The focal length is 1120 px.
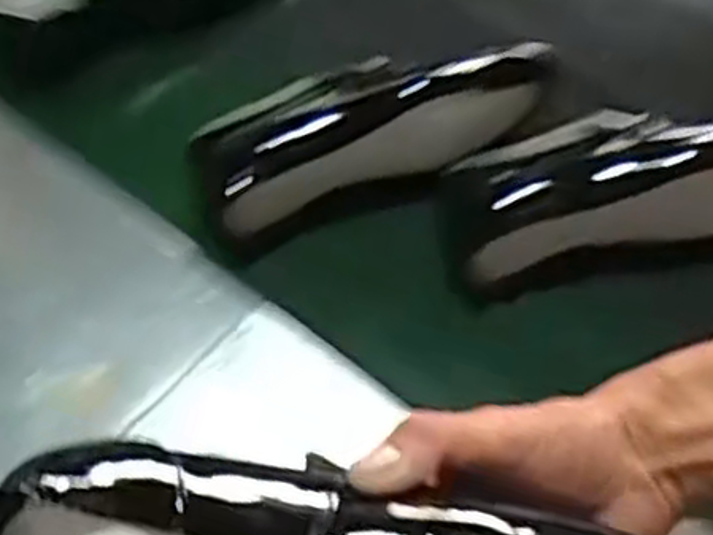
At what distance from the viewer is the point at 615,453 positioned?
0.440m

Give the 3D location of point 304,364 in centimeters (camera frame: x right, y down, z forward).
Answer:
(-3.5, 6.5, 74.5)

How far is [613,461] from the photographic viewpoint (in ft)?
1.437

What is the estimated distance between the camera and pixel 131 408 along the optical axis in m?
0.722

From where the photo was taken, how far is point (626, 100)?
89.0 cm

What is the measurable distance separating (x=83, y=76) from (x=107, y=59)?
24mm

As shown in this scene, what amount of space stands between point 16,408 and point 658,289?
458 millimetres

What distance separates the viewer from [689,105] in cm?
89.4

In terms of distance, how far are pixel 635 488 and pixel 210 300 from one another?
38.7 cm

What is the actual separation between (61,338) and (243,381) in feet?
0.427

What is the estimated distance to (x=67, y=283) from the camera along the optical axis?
0.775m

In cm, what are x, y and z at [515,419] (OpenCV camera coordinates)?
(6.0, 5.8, 42.5)

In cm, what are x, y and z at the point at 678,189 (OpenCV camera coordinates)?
(21.1, -5.0, 75.1)

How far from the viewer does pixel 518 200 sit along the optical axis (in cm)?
75.7

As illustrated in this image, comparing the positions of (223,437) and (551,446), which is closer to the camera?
(551,446)

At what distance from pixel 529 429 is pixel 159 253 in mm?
423

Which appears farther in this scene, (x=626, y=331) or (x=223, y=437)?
(x=626, y=331)

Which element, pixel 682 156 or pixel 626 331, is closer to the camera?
pixel 682 156

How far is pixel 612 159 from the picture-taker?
76.6cm

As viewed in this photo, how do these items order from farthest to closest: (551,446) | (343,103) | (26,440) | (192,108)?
(192,108)
(343,103)
(26,440)
(551,446)

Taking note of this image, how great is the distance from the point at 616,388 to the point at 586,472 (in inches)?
1.85

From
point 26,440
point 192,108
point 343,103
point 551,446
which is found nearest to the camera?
point 551,446

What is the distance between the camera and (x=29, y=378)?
74.1 centimetres
